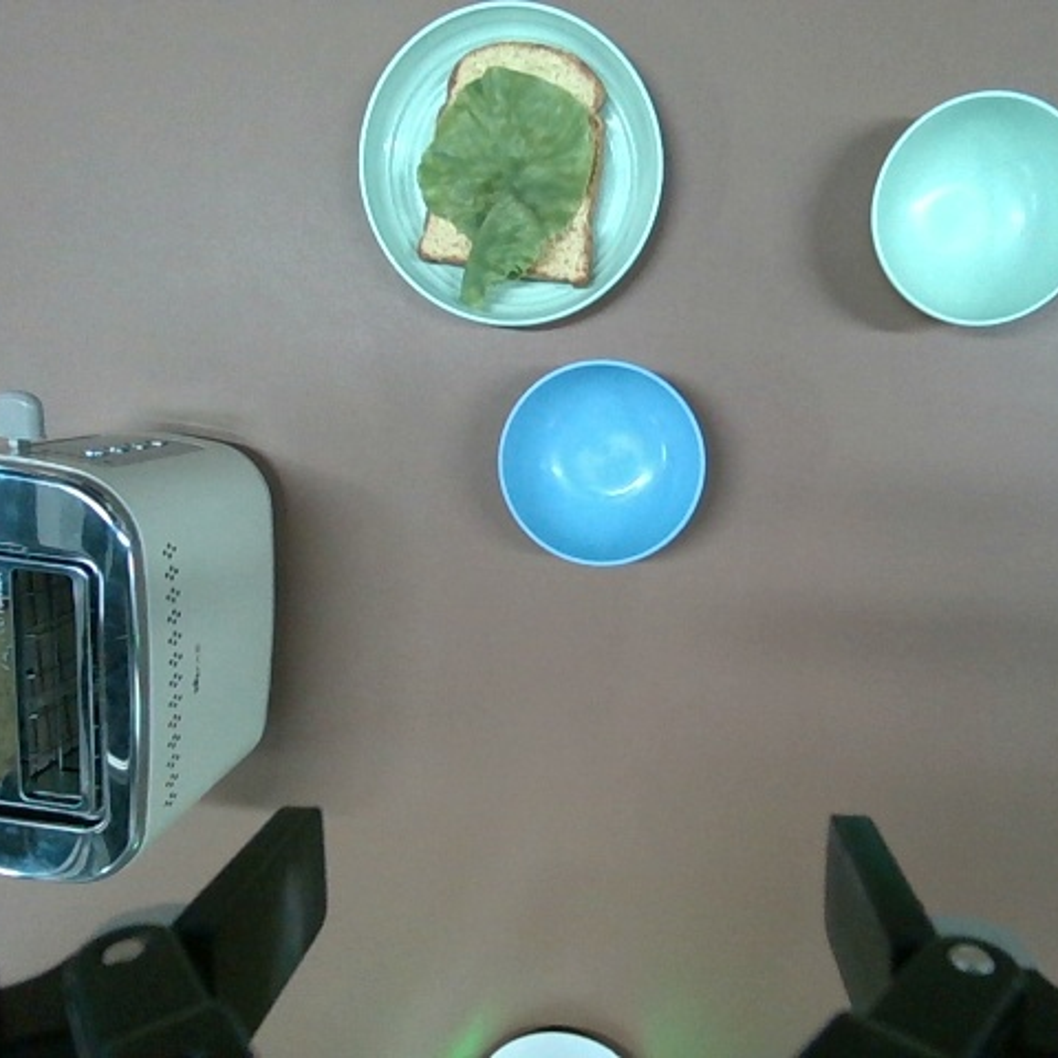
Question: The blue bowl at (x=602, y=457) — how wide is it in reality? Tell me briefly.
Answer: Around 5.4 inches across.

Question: From the camera, how far is the blue bowl at (x=602, y=457)? Tell me briefly.
Answer: 23.8 inches from the camera.

Question: Where along the depth axis is the green bowl at (x=988, y=186), counting from the camera? Tell me briefly.
Answer: Close to 21.6 inches.

